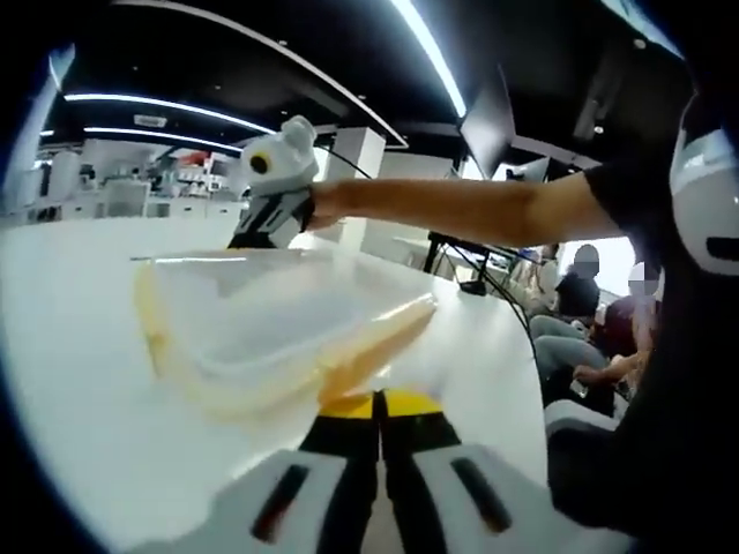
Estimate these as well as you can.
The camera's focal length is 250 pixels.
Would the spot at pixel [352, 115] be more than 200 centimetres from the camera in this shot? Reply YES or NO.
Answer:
YES
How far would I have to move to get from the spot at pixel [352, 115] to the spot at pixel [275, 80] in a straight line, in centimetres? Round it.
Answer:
Around 163 centimetres
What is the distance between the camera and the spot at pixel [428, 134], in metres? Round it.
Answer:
Around 4.03 metres
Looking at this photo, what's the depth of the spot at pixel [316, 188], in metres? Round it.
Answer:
Around 0.27 metres
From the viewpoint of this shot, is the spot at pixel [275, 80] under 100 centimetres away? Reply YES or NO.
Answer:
NO
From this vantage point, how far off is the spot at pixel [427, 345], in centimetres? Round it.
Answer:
Around 28 centimetres
